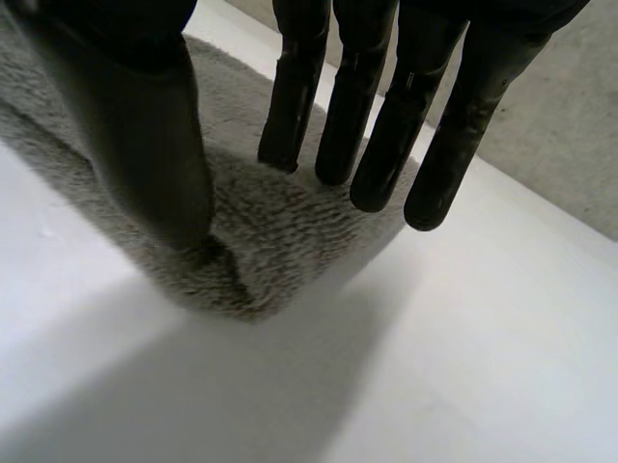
1. depth from camera for the surface at (615,256)
I need it in inches.
20.0 inches
2. Estimate the camera's range to the surface at (572,106). I need it in inches.
21.3 inches
3. depth of the surface at (600,249)
I need it in inches.
19.7 inches
